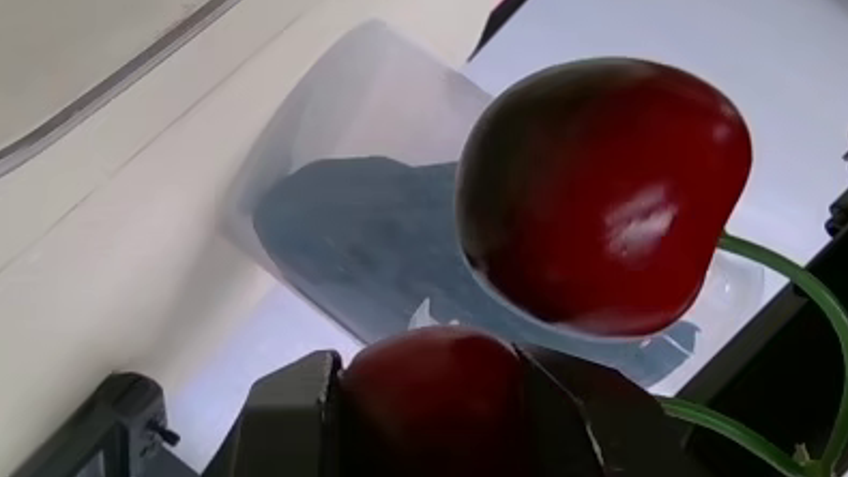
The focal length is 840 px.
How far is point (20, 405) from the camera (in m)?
0.38
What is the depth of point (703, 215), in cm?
9.1
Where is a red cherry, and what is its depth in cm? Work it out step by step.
Pixel: (602, 175)
Endpoints: (539, 319), (650, 62)
Size in pixels = √((650 − 539)² + (319 − 62)²) = 280 px
True size ≈ 3.0 cm
Distance from the camera = focal length × true size ÷ size in pixels = 840 × 3.0 ÷ 280 = 9.0 cm
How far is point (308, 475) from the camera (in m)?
0.07
